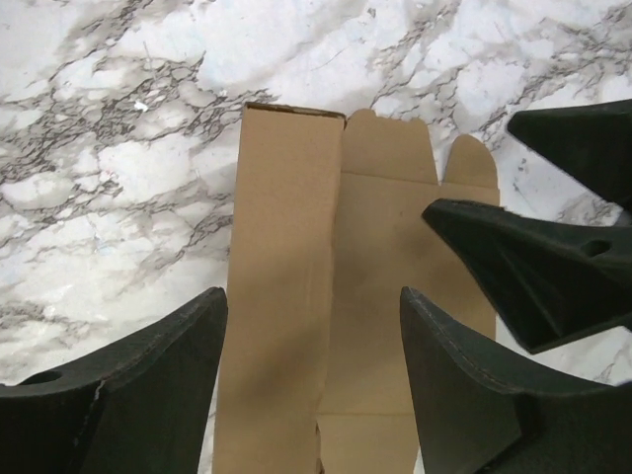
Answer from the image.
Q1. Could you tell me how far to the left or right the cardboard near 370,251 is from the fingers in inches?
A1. Right by 1.4 in.

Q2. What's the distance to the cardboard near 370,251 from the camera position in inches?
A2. 12.2 in.

